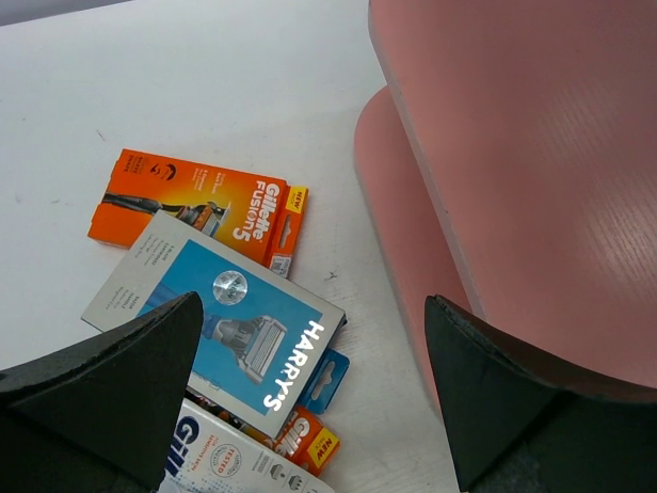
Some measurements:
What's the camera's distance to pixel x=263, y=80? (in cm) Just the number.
48
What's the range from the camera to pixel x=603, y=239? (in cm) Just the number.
21
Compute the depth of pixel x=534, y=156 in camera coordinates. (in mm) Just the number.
230
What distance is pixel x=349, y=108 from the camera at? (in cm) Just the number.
47
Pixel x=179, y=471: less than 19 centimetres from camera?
Nope
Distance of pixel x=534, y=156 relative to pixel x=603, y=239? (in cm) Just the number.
6
